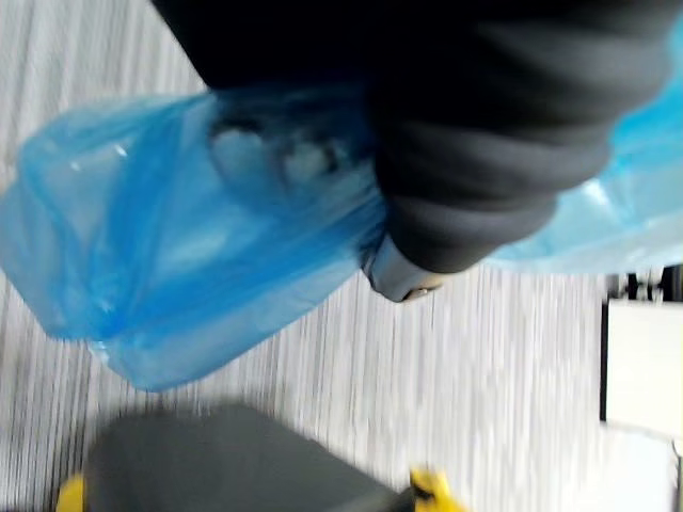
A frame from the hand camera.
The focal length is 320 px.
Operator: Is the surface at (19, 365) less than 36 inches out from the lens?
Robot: Yes.
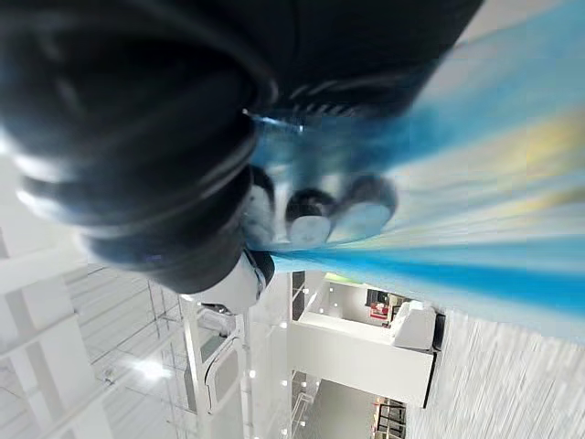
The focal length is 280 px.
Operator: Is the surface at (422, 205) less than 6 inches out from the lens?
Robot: Yes.
